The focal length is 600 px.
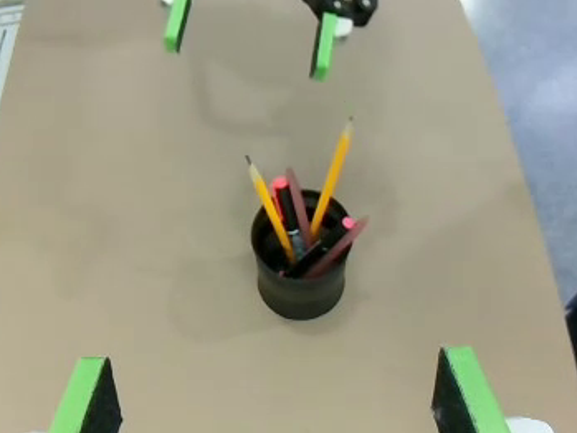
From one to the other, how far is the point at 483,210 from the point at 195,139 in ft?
1.035

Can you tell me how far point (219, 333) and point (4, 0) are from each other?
200.1 centimetres

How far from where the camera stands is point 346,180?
2.028ft

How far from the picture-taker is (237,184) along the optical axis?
0.619 m

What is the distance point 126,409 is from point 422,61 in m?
0.508

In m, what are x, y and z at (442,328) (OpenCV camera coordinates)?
(0.143, 0.104, 0.541)

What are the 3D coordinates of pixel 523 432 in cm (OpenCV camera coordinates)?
(4.5, 4.1, 10.3)

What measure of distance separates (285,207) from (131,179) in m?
0.210

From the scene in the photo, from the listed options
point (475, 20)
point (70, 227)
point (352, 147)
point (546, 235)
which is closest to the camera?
point (70, 227)

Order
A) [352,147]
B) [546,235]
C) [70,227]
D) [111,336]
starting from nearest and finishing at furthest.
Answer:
[111,336], [70,227], [352,147], [546,235]

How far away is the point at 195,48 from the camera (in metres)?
0.711

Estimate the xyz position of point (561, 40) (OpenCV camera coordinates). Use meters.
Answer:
(1.001, -0.636, 1.980)

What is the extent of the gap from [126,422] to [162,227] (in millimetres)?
198

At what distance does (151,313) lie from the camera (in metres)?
0.553

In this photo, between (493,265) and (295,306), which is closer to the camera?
(295,306)

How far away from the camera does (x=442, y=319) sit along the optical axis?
545mm

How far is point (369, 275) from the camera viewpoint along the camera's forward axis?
56.9 cm

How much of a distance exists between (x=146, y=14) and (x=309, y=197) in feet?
1.304

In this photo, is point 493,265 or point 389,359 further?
point 493,265

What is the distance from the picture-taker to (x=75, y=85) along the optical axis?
2.263 ft

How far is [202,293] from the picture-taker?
0.563 meters

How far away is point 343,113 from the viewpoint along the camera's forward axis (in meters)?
0.661

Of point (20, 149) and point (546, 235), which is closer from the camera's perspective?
point (20, 149)
